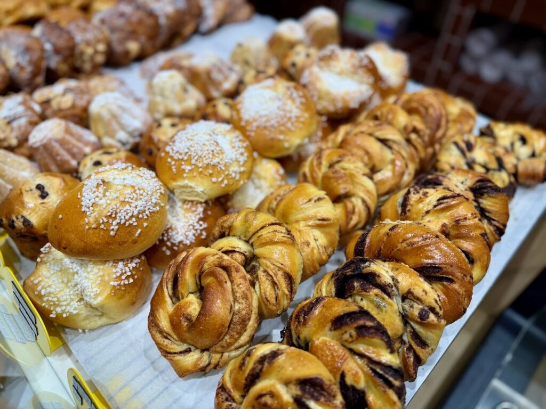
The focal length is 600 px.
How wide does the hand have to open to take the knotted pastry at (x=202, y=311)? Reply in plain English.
The real-world width of the knotted pastry at (x=202, y=311) is close to 95 millimeters.
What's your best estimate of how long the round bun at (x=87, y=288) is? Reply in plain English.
The length of the round bun at (x=87, y=288) is about 105 millimeters.
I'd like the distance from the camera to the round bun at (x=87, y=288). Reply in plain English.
The distance from the camera to the round bun at (x=87, y=288) is 495 millimeters.
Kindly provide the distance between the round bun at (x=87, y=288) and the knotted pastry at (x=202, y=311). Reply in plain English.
The round bun at (x=87, y=288) and the knotted pastry at (x=202, y=311) are 116 millimeters apart.
